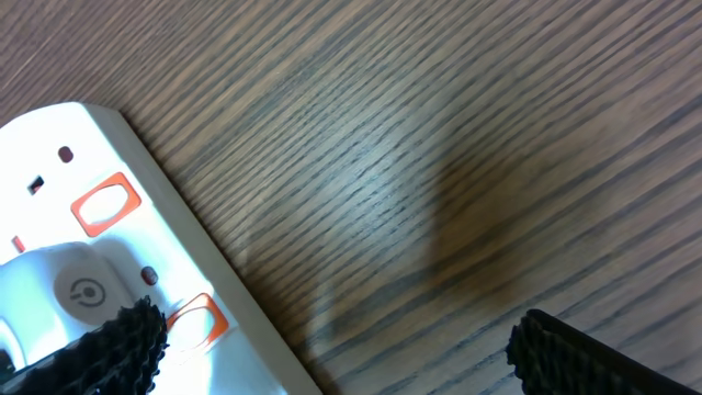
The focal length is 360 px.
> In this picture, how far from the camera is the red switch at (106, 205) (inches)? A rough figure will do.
Somewhere near 5 inches.
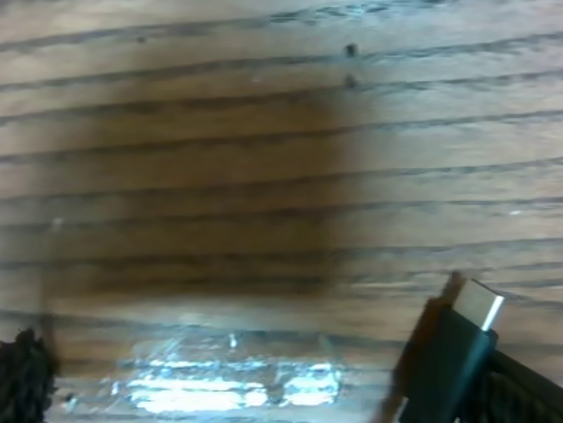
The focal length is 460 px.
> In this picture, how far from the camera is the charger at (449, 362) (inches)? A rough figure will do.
Somewhere near 4 inches.
